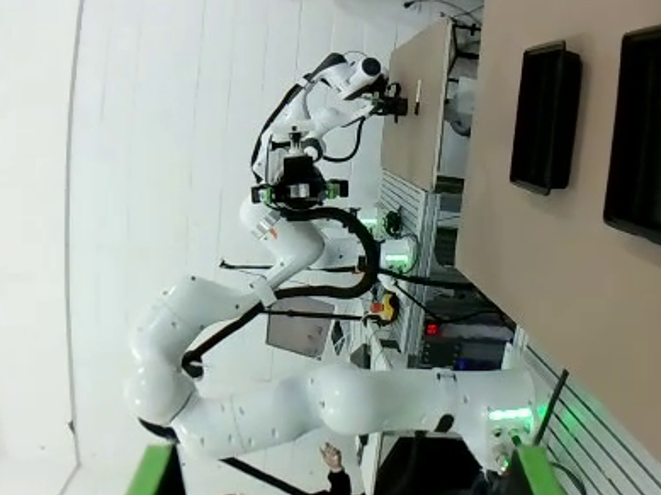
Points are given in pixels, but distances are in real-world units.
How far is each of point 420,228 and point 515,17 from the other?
1247mm

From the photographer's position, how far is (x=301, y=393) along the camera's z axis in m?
1.011

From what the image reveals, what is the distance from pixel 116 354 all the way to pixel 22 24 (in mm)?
2076

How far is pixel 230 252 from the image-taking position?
351.1 centimetres

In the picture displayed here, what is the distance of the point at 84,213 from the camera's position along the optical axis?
3.364m

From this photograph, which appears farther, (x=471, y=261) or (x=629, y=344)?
(x=471, y=261)

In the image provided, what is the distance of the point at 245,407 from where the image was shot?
998 mm

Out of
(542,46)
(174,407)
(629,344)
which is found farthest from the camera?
(174,407)

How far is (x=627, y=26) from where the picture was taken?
56.8cm

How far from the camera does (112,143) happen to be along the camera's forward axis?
3.304m

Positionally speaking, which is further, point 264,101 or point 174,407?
point 264,101

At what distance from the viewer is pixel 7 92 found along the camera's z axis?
315.8cm

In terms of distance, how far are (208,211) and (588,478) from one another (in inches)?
114.90

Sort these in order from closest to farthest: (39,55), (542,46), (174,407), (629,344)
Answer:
(629,344) → (542,46) → (174,407) → (39,55)

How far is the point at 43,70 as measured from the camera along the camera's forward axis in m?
3.165

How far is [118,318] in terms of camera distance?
350.2cm

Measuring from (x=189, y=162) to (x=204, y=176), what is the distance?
11.8 cm

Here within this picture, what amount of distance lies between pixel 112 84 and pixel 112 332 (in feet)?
4.830

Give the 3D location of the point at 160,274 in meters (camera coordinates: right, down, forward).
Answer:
(-0.998, 0.153, 3.480)

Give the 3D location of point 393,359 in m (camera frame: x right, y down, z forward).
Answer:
(0.240, 0.426, 2.283)

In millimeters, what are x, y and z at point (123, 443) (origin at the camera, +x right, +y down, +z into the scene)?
(-1348, 1250, 3641)

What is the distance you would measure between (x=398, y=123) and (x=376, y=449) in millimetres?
1393

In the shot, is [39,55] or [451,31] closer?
[451,31]
